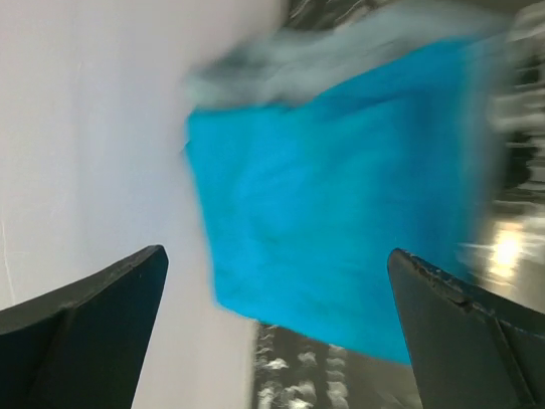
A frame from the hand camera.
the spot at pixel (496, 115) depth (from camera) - 0.23 m.
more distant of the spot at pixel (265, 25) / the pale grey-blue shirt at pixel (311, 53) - The spot at pixel (265, 25).
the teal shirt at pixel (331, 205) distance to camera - 0.26 m.
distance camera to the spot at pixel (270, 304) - 0.32 m.
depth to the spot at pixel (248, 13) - 0.38 m.
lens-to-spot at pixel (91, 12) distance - 0.29 m.
